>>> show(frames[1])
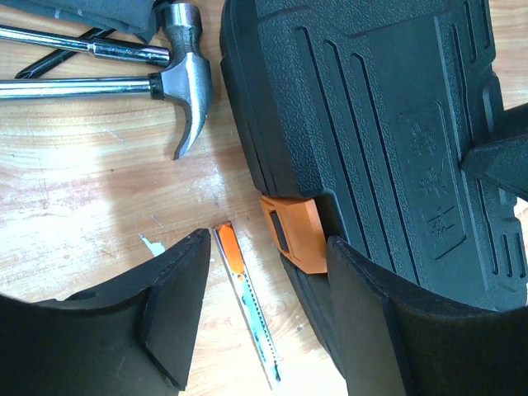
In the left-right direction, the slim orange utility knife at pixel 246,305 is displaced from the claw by 0.013m to the left.
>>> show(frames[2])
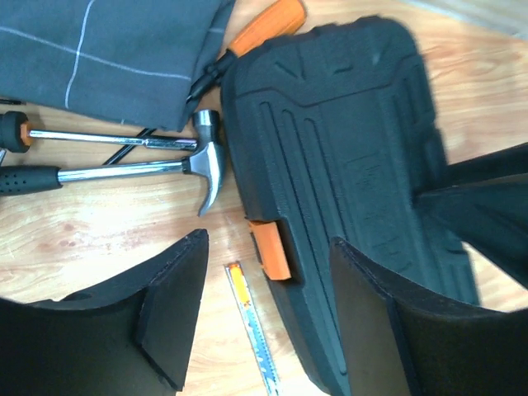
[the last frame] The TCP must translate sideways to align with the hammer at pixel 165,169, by 0.072m to the left.
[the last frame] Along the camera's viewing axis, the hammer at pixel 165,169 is 0.219m out.
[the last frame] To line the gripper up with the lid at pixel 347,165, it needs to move 0.047m to the right.
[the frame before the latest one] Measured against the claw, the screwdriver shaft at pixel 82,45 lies left.
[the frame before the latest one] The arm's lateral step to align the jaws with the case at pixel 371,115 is 0.045m to the right.
